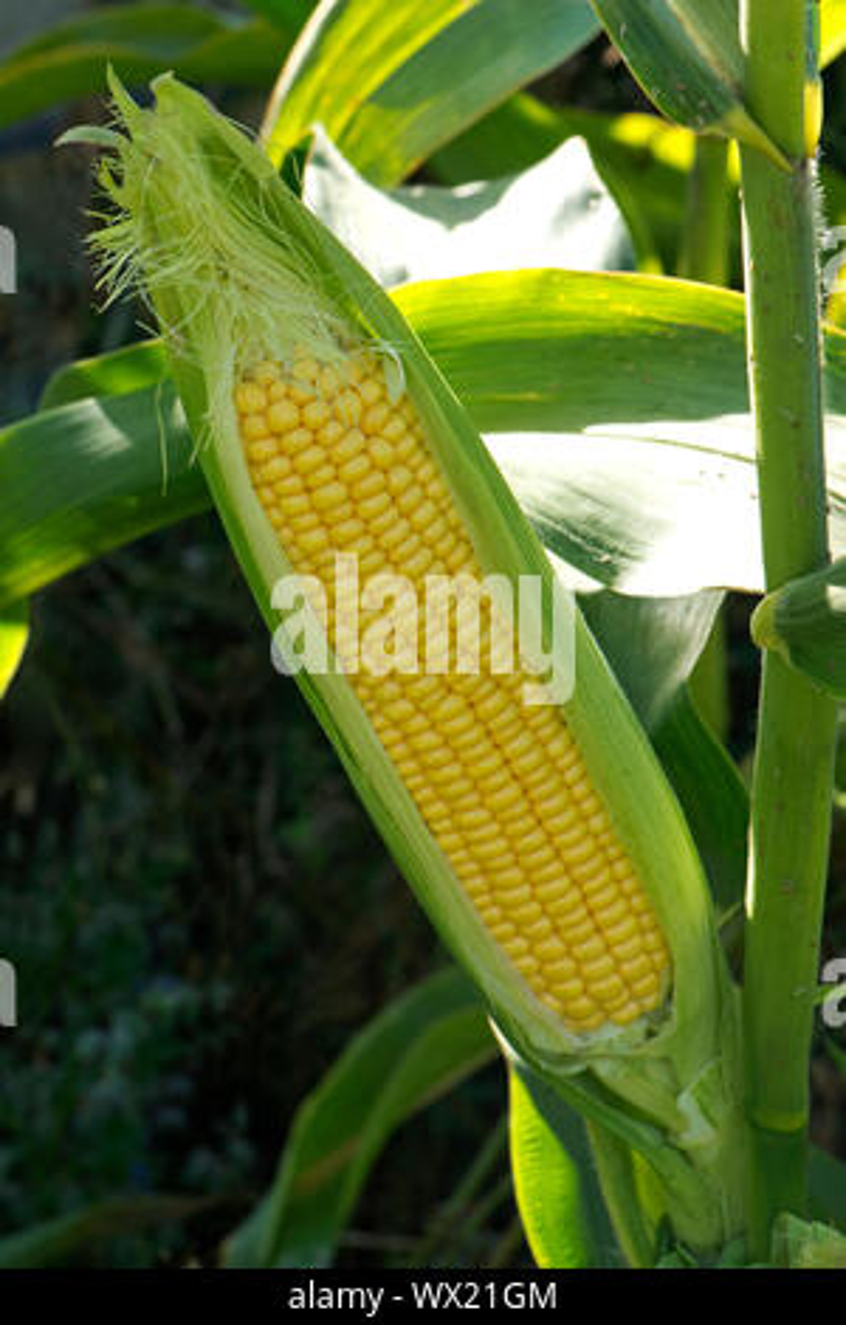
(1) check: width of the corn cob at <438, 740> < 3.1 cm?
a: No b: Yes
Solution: a
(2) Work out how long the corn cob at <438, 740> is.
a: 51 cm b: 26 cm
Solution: b
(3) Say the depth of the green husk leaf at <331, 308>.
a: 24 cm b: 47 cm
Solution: b
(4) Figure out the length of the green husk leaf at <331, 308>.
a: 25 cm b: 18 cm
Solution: a
